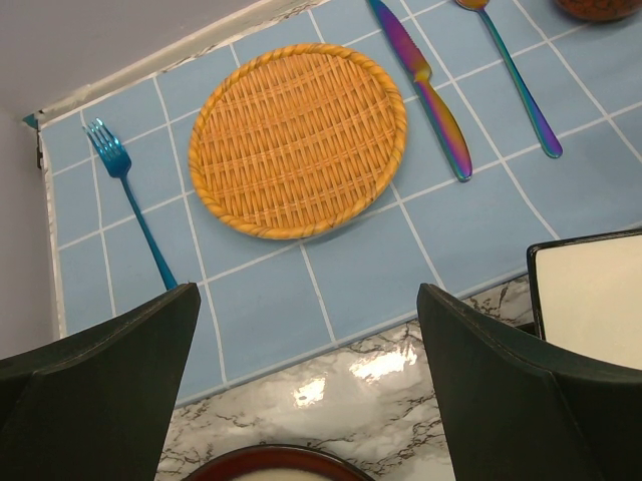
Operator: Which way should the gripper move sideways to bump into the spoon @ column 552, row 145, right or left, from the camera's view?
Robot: Right.
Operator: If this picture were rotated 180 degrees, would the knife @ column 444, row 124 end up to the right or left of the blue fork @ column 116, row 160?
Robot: Left.
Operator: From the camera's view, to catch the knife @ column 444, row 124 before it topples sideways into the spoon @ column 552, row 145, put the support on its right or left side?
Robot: Right.
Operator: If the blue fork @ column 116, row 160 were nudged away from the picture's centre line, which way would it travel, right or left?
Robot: Left.
